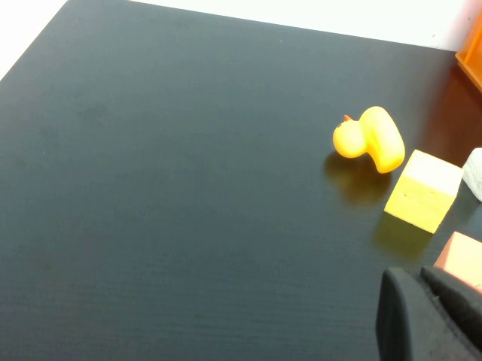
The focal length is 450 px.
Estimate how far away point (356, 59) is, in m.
0.517
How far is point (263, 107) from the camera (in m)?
0.412
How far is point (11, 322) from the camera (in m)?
0.227
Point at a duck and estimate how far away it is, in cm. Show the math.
Location: (373, 134)
Endpoints: (338, 153), (399, 133)
Size in the image = sqrt((399 - 338)^2 + (153 - 133)^2) = 64 px
Actual size ≈ 4.7 cm
Depth = focal length * actual size / size in the image = 450 * 4.7 / 64 = 33.0 cm
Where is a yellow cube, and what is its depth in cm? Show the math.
Location: (425, 189)
Endpoints: (409, 222), (441, 160)
Size in the image = sqrt((441 - 409)^2 + (222 - 160)^2) = 70 px
Actual size ≈ 4.9 cm
Depth = focal length * actual size / size in the image = 450 * 4.9 / 70 = 31.5 cm
